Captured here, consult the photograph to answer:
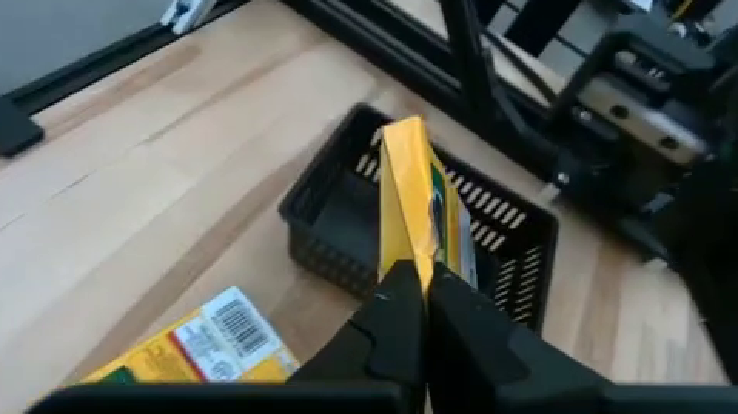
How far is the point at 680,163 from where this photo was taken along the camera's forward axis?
188mm

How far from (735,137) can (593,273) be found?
25.0 centimetres

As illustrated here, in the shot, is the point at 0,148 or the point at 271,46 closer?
the point at 0,148

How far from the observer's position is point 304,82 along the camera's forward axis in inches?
15.75

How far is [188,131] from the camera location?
0.332m

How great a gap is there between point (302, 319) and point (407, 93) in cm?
23.7

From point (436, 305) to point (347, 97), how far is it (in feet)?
1.128

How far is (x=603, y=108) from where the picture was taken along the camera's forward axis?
0.625 ft

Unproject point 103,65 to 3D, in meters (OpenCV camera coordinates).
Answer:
(-0.179, -0.096, 0.335)

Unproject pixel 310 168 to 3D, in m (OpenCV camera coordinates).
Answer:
(-0.033, -0.022, 0.282)

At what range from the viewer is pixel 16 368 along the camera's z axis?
0.735 ft

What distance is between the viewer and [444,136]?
0.426 meters

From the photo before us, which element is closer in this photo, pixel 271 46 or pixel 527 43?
pixel 271 46

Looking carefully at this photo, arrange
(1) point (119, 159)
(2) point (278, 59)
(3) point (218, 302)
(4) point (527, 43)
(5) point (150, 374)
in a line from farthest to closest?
(4) point (527, 43), (2) point (278, 59), (1) point (119, 159), (3) point (218, 302), (5) point (150, 374)

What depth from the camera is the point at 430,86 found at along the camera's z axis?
17.19 inches

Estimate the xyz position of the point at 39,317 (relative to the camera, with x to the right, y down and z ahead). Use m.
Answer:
(-0.157, 0.053, 0.238)

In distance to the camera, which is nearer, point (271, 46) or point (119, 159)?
point (119, 159)

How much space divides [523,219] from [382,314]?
0.301 meters

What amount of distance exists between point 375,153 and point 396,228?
24.6 cm

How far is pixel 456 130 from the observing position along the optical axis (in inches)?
17.21

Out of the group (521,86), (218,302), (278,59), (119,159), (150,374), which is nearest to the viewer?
(150,374)

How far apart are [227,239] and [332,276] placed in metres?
0.066

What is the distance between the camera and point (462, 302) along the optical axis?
84mm
